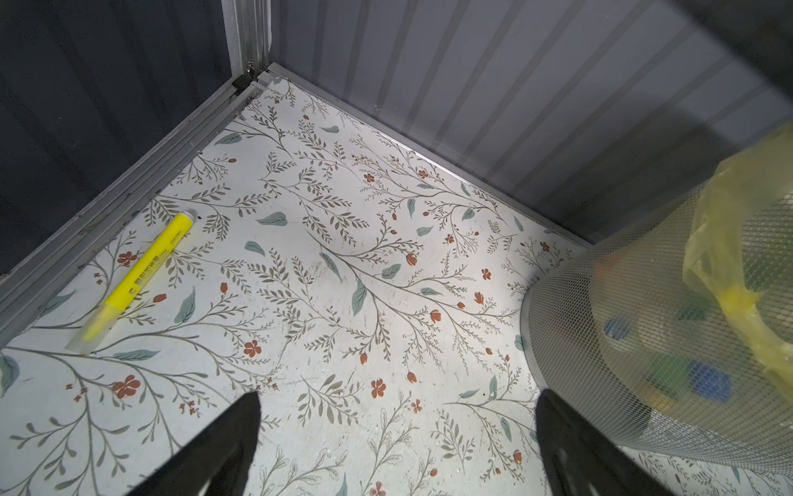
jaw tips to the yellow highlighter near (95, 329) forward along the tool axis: 11 cm
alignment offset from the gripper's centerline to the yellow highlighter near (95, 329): 24 cm left and 7 cm down
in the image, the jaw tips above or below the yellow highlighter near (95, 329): below
